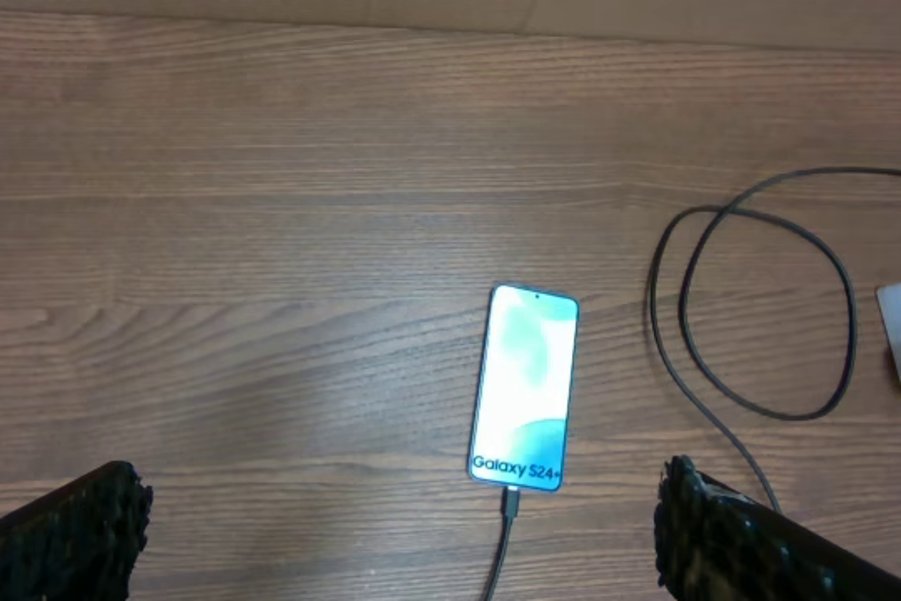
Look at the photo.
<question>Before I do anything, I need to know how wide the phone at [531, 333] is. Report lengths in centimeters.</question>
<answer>7.6</answer>
